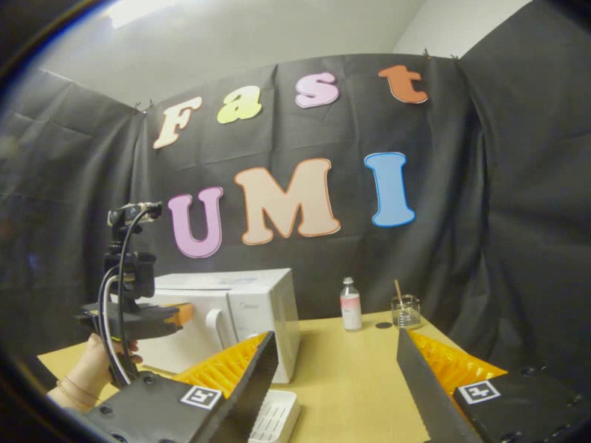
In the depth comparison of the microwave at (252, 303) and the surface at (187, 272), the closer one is the microwave at (252, 303).
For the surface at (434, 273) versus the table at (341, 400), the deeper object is the surface at (434, 273).
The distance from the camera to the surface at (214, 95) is 102 centimetres.
